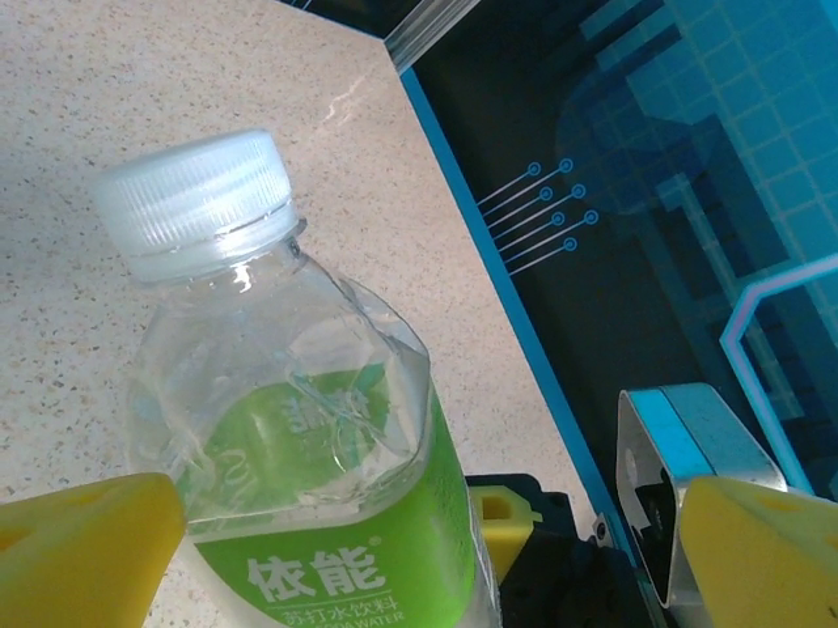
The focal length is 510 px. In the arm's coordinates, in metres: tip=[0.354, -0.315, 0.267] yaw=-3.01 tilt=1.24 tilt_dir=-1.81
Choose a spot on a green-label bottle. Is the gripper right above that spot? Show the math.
Green-label bottle: pixel (316, 445)
Where the gripper would land: (43, 594)
Error right in the picture ≈ -0.023 m, after correcting for the viewing angle (in raw pixels, the point is right of the landing spot)
Error up in the picture ≈ 0.005 m
Picture right, in the arm's axes = (cos(yaw), sin(yaw)) = (cos(-3.01), sin(-3.01)) = (-0.991, -0.131)
Picture up, in the arm's axes = (-sin(yaw), cos(yaw)) = (0.131, -0.991)
Move = error right * picture right + error up * picture up = -0.023 * (-0.991, -0.131) + 0.005 * (0.131, -0.991) = (0.023, -0.002) m
New position = tip + move = (0.354, -0.315) + (0.023, -0.002) = (0.377, -0.317) m
Distance to move = sqrt(0.023^2 + (-0.002)^2) = 0.023 m
Lined up (within 0.02 m)? 0.023 >= 0.02, so no
